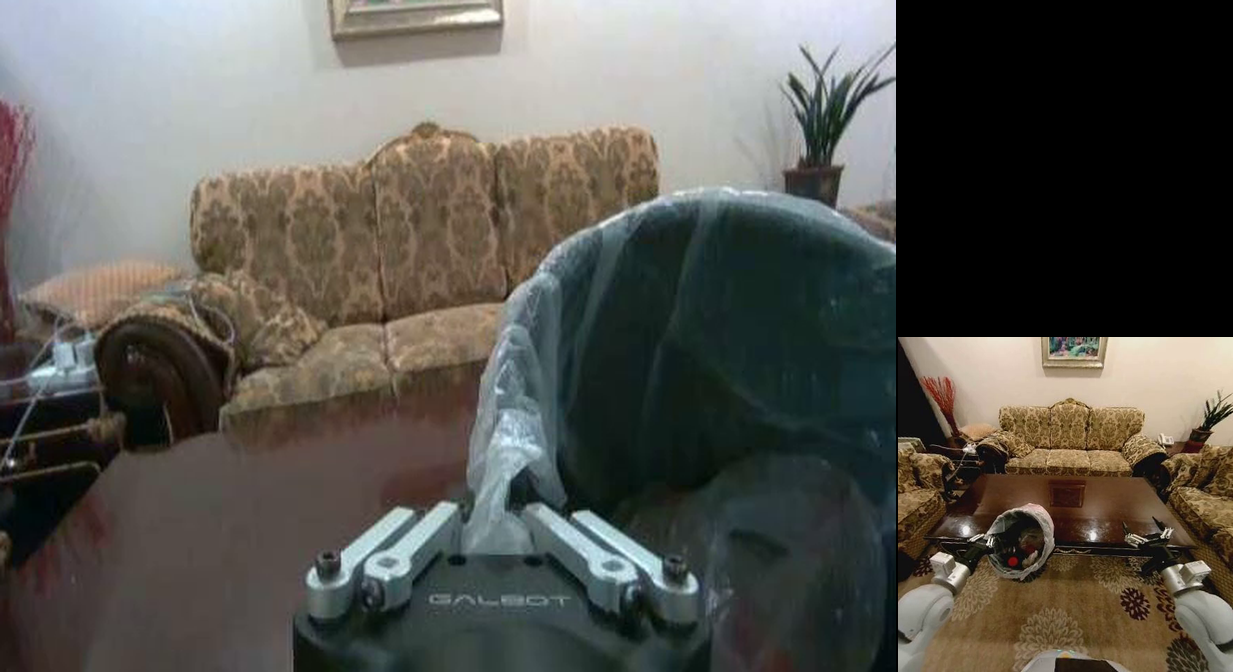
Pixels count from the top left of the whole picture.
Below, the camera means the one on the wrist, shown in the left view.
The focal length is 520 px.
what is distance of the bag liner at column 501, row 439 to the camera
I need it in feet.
0.7 ft

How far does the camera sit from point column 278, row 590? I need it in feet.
2.4 ft

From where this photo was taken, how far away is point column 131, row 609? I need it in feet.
2.4 ft

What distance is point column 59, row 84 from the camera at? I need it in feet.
7.3 ft

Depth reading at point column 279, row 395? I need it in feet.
5.4 ft

